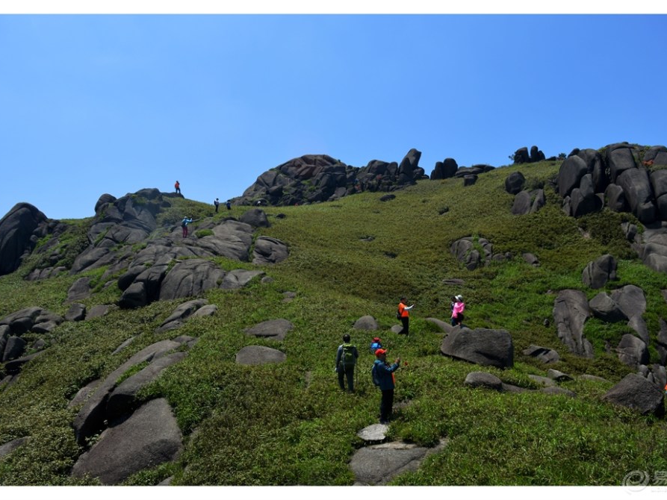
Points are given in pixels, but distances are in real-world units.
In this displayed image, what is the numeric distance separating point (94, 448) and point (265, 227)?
1610 inches

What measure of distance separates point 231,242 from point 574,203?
40796mm

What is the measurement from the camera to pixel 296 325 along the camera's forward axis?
986 inches

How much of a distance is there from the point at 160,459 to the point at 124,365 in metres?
9.10

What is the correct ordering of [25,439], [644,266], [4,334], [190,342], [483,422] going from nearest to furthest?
[483,422] → [25,439] → [190,342] → [4,334] → [644,266]

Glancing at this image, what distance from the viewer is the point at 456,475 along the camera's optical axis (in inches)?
416

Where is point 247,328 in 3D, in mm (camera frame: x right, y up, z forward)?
(-5103, -4673, 24827)

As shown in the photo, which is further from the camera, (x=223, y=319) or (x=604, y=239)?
(x=604, y=239)

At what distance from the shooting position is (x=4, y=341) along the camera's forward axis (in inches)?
1095

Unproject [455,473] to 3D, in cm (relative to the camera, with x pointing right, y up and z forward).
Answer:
(306, -561, 1064)

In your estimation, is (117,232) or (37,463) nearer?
(37,463)

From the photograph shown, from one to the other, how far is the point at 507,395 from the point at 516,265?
100 ft

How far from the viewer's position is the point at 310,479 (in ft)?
37.7

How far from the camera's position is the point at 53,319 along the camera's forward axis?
101 ft

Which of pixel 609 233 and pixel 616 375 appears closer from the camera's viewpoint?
pixel 616 375

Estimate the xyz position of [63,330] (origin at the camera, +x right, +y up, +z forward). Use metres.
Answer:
(-18.89, -5.61, 28.92)

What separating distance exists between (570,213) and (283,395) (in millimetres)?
48129

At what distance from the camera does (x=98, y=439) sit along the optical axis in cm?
1548

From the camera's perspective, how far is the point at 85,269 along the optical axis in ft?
157

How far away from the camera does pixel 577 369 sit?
25103mm

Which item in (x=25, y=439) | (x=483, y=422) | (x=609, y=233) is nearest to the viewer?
(x=483, y=422)

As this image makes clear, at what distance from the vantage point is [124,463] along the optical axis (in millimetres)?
13705

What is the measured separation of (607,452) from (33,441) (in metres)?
18.8
